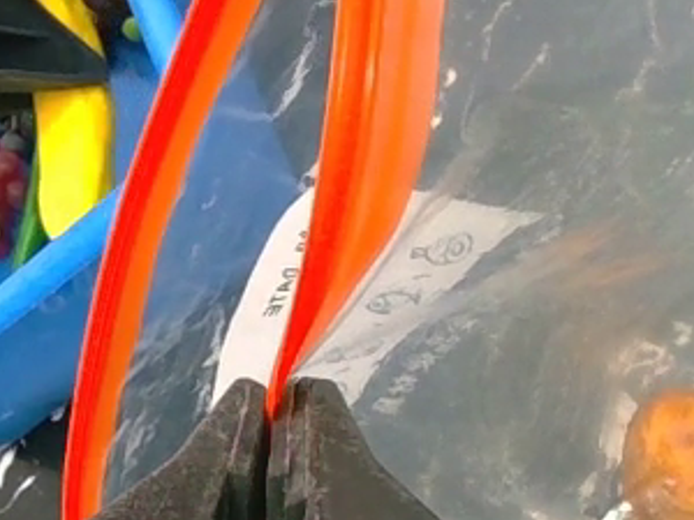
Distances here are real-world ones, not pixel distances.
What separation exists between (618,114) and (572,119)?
0.79 inches

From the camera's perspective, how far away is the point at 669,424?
37.2 cm

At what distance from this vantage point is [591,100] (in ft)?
1.403

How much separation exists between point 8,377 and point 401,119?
39.1 centimetres

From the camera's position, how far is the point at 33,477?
550 millimetres

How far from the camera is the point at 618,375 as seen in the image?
38.8 centimetres

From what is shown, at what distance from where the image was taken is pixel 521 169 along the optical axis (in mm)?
435

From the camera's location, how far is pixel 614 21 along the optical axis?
16.99 inches

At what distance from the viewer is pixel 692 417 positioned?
1.206ft

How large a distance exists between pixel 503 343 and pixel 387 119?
0.309 meters

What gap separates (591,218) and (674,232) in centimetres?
3.5

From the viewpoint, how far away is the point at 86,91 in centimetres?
47.9

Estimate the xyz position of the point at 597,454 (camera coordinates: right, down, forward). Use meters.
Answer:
(0.096, 0.075, 0.384)

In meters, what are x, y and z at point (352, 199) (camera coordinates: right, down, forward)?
(0.001, -0.007, 0.121)

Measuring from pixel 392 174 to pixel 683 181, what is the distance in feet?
0.990

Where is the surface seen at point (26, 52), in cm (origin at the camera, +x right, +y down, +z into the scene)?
(-14.4, -9.4, 45.1)

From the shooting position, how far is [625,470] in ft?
1.234
